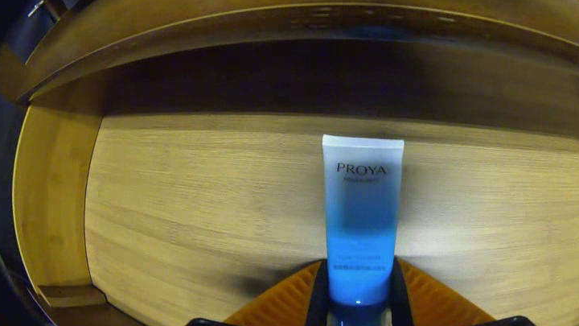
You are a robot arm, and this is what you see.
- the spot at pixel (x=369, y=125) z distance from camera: 7 in
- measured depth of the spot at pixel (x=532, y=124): 5 in
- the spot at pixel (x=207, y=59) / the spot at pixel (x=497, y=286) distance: 12 in
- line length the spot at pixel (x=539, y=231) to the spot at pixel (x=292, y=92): 9 in
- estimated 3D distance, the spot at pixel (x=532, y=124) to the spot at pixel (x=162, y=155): 12 in
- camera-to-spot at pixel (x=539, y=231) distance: 4 in
